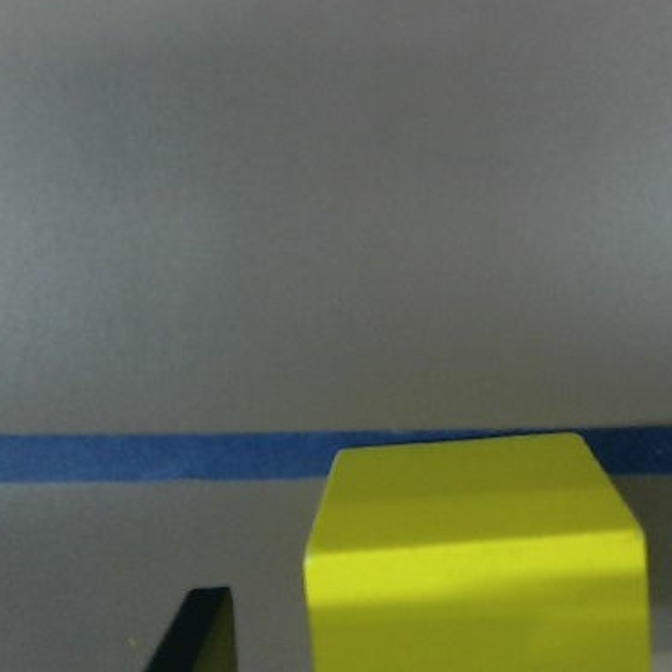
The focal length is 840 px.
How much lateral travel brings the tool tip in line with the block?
4 millimeters left.
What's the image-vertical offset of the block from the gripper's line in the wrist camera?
24 millimeters up.
